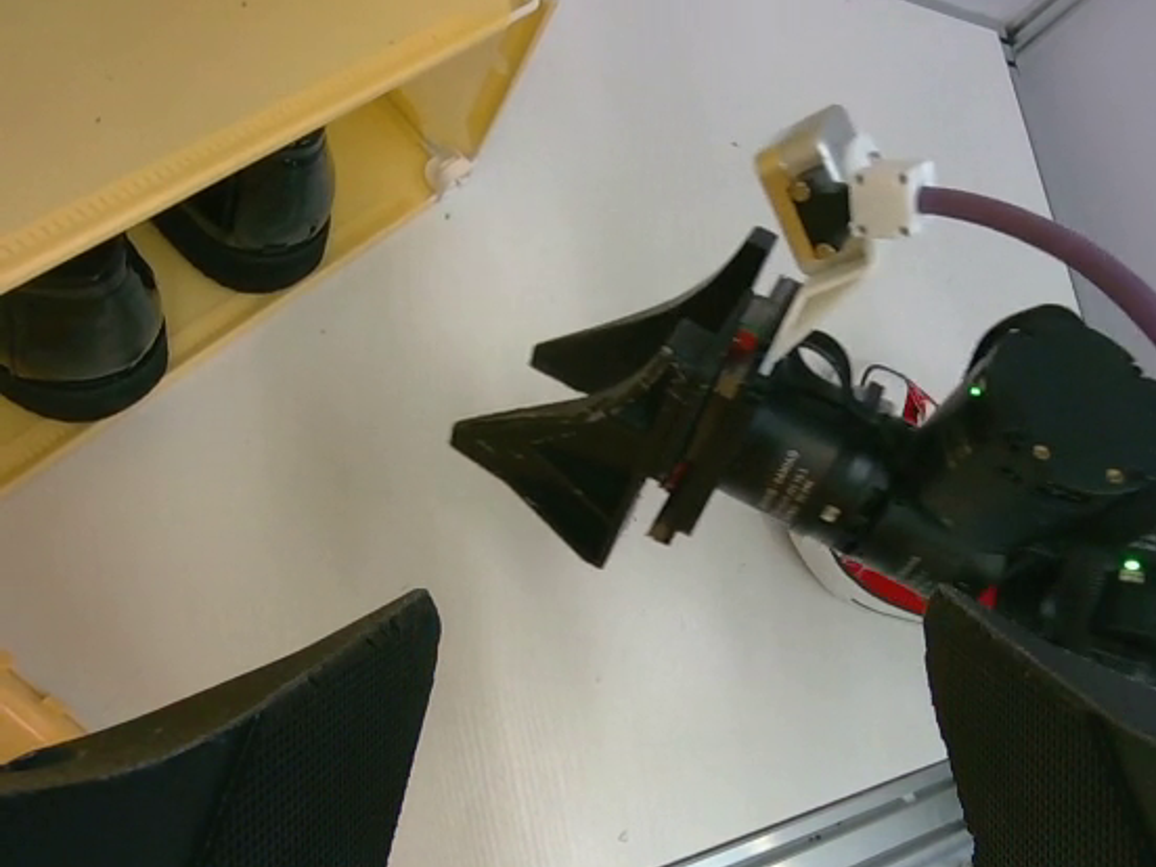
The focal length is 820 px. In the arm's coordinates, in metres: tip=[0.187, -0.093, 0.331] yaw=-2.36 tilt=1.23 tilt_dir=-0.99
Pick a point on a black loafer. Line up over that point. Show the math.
Black loafer: at (254, 233)
Where the gripper would land: (369, 697)
Error right in the image ≈ -0.086 m
Error up in the image ≈ 0.215 m
Image right, in the arm's axes = (cos(yaw), sin(yaw)) = (cos(-2.36), sin(-2.36)) = (-0.710, -0.704)
Image up, in the arm's axes = (-sin(yaw), cos(yaw)) = (0.704, -0.710)
Move = error right × image right + error up × image up = -0.086 × (-0.710, -0.704) + 0.215 × (0.704, -0.710) = (0.212, -0.092) m
Goal = tip + move = (0.187, -0.093) + (0.212, -0.092) = (0.399, -0.185) m
Distance to move = √(0.212² + (-0.092)²) = 0.231 m
Already lined up (within 0.02 m)? 0.231 ≥ 0.02, so no
